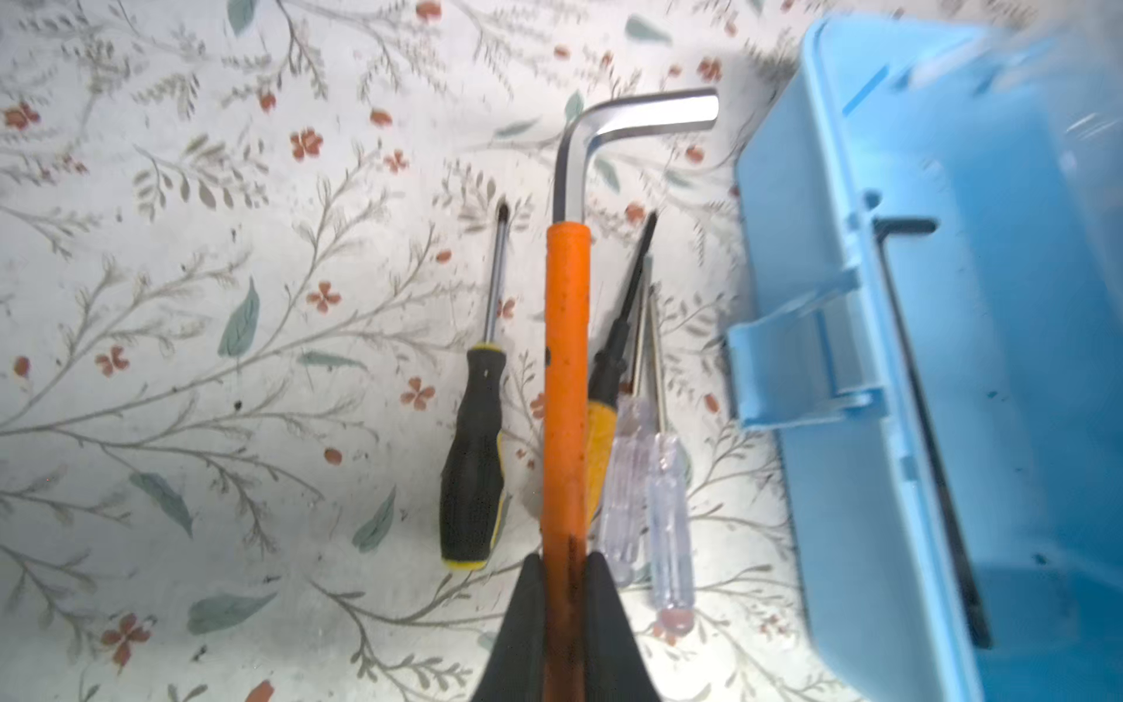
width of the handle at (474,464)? 2.1 centimetres
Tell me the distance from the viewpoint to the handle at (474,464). 15.4 centimetres
